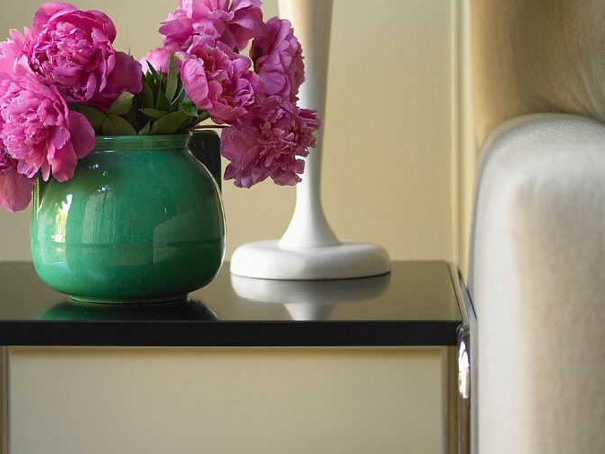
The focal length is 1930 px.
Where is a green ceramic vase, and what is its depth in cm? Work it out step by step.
Position in the image: (129, 222)
Endpoints: (32, 249), (220, 198)
Apparent size = √((220 - 32)² + (249 - 198)²) = 195 px
Physical size ≈ 15.9 cm
Distance from the camera = focal length × physical size / apparent size = 1930 × 15.9 / 195 = 157.4 cm
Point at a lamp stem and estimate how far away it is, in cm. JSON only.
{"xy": [313, 36], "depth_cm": 181.4}
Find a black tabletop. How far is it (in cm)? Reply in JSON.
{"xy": [203, 313], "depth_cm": 159.4}
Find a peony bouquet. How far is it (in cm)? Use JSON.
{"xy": [131, 93], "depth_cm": 159.8}
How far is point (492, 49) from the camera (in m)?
1.93
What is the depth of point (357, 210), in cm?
219.8
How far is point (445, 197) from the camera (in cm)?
219.4
